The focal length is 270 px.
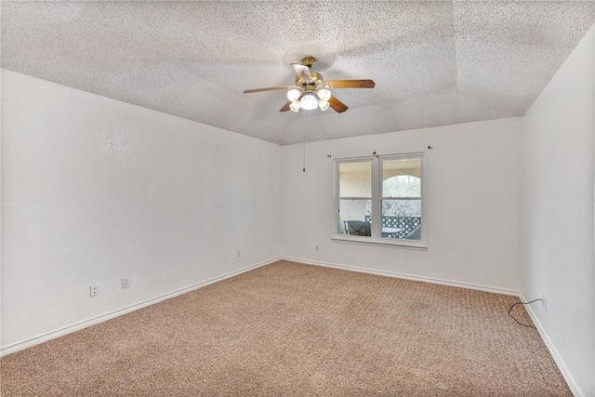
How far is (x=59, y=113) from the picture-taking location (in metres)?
2.57

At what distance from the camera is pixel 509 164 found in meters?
3.62

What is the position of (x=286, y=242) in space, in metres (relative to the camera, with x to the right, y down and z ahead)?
(-0.22, 0.89, 5.57)

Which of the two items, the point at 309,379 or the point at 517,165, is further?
the point at 517,165

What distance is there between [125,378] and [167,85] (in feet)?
9.02

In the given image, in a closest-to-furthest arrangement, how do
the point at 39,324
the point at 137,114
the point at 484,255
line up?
the point at 39,324 < the point at 137,114 < the point at 484,255

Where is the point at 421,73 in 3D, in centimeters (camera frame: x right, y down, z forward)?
(129, -130, 284)

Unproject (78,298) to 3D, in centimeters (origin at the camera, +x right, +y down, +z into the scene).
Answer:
(-217, 100, 270)

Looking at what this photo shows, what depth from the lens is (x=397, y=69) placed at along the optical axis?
2.78m

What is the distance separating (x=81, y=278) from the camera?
272 cm

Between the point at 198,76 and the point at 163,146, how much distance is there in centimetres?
104

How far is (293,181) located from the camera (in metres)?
5.51

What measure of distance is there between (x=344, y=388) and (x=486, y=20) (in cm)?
270

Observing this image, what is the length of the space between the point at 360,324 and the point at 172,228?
2580 millimetres

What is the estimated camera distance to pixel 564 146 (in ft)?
6.77

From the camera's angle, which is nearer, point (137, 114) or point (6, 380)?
point (6, 380)

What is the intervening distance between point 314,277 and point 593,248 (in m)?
3.31

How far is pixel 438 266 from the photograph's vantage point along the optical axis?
13.5 feet

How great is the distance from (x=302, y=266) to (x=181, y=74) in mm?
3640

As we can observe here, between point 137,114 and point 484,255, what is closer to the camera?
point 137,114

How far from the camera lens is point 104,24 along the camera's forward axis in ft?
6.63

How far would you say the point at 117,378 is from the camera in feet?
6.47

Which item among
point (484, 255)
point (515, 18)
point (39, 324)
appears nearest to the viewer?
point (515, 18)
